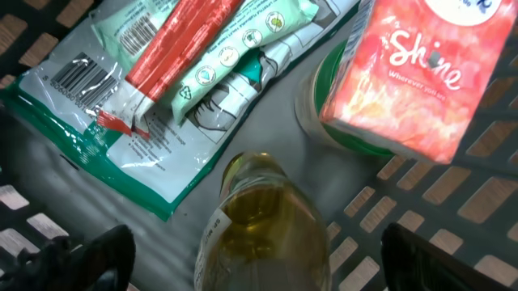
Estimate how much forward motion is left before the fingertips come level with the barcode at pixel column 82, row 77. (in centimetres) Format: JSON
=> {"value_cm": 10.8}
What two moves in the plane perpendicular to the gripper's axis would put the TCP in line with the green-rimmed tub at pixel column 324, row 114? (in centimetres) Format: JSON Count right and down as positive.
=> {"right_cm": 2.8, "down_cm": -3.6}
Relative to the gripper, how far over to the left or right is the barcode at pixel column 82, row 77? (in centimetres) Format: JSON Count right as positive.
=> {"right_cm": -12.0}
Relative to the claw's center line in the wrist camera, how far up or down is the barcode at pixel column 82, row 77? (in centimetres) Format: JSON Count down as positive.
=> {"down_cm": -3.6}
Sideways adjustment for the red-striped packet at pixel column 174, row 48? (in centimetres) Format: JSON Count right as positive.
=> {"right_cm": -5.0}
I'm the arm. In my wrist camera, how far is the red-striped packet at pixel column 174, row 48 above or below where I'm pointing? (in centimetres) Format: JSON Use signs: + is down.
=> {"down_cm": -5.5}
